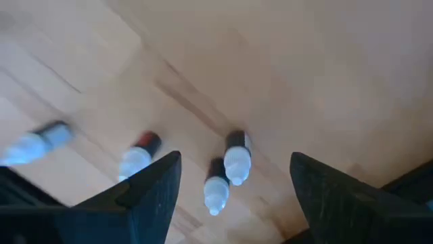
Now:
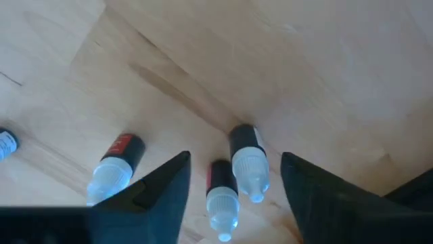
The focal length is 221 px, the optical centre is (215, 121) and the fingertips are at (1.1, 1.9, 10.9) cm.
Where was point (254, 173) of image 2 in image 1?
[239, 167]
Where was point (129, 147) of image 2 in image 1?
[149, 141]
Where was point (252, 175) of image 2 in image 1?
[238, 169]
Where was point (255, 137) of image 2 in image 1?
[244, 140]
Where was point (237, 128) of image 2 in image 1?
[231, 133]
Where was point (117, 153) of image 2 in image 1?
[140, 144]
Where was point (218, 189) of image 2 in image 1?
[214, 178]
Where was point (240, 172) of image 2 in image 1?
[229, 166]
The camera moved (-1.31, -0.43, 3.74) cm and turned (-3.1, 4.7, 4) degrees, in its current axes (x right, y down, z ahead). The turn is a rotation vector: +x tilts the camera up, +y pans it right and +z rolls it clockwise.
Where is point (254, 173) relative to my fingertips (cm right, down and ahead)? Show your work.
Match in image 1: (239, 167)
Lens distortion: small
Without the rotation = (239, 167) rotated by (3.1, -4.7, -4) degrees = (223, 153)
Shift in x = 223 - 254 = -31 px
Pixels from centre = 223 - 215 = 8 px
Depth = (focal length * move right - pixels from centre * move ahead) / shift = (221 * (-1.31) - 8 * 3.74) / (-31) = (-289.51 - 29.92) / (-31) = -319.43 / (-31) = 10.3 cm
Right of the camera = (x - centre x) * depth / focal length = (254 - 215) * 10.3 / 221 = 1.8 cm
Down from the camera = (y - centre y) * depth / focal length = (173 - 121) * 10.3 / 221 = 2.4 cm
From the fingertips = (right, down, depth) - fingertips = (1.8, 2.4, 10.3) - (1.1, 1.9, 10.9) = (0.7, 0.5, -0.6) cm
Between the fingers? yes
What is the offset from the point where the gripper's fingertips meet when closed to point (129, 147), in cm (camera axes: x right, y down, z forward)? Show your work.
Match in image 1: (149, 141)
Lens distortion: small
Without the rotation = (149, 141) rotated by (3.1, -4.7, -4) degrees = (130, 135)
Shift in y = 135 - 147 = -12 px
Pixels from centre = 135 - 121 = 14 px
Depth = (focal length * move down - pixels from centre * move ahead) / shift = (221 * (-0.43) - 14 * 3.74) / (-12) = (-95.03 - 52.36) / (-12) = -147.39 / (-12) = 12.3 cm
Right of the camera = (x - centre x) * depth / focal length = (129 - 215) * 12.3 / 221 = -4.8 cm
Down from the camera = (y - centre y) * depth / focal length = (147 - 121) * 12.3 / 221 = 1.4 cm
From the fingertips = (right, down, depth) - fingertips = (-4.8, 1.4, 12.3) - (1.1, 1.9, 10.9) = (-5.9, -0.5, 1.4) cm
Between the fingers? no
